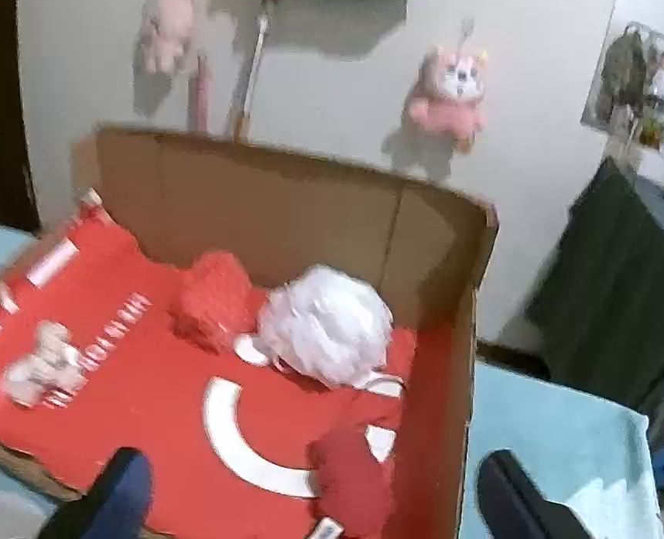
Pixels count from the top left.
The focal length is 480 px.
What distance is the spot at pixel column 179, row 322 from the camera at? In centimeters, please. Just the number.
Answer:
36.5
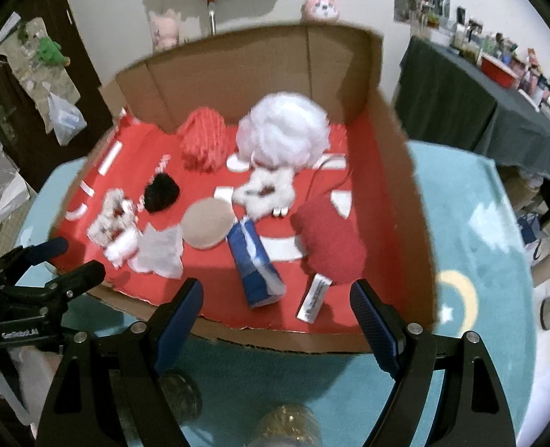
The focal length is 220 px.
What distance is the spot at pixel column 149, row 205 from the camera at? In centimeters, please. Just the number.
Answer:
21.1
